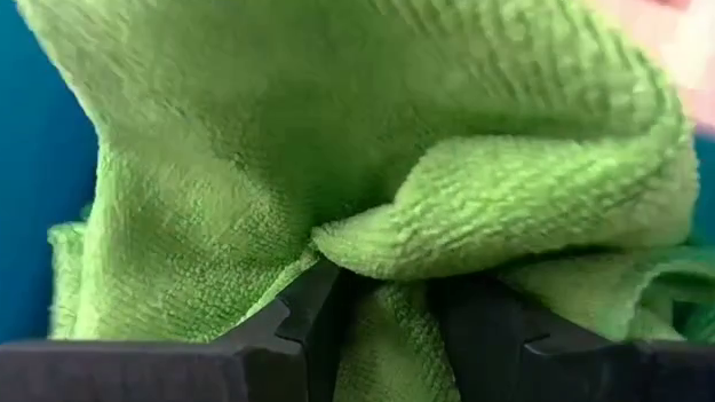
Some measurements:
**Question:** is there a lime green towel here
Return a boolean.
**Answer:** true

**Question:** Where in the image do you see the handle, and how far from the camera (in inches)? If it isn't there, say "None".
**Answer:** None

**Question:** Find the depth of the point at x=374, y=378. (in inches)
**Answer:** 3.5 in

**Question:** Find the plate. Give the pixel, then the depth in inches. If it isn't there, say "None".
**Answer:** None

